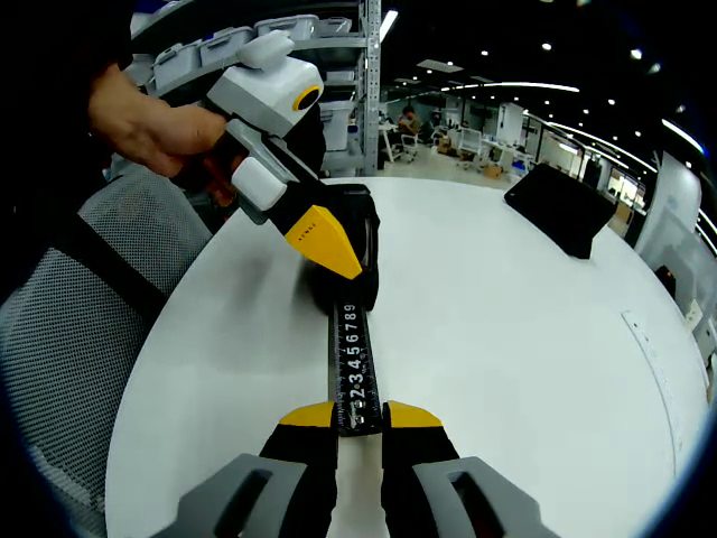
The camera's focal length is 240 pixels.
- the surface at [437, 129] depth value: 170.3 inches
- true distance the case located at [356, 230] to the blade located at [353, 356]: 3.2 inches
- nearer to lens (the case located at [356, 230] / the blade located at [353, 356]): The blade
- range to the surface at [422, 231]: 11.7 inches
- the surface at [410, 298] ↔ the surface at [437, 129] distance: 223.0 inches
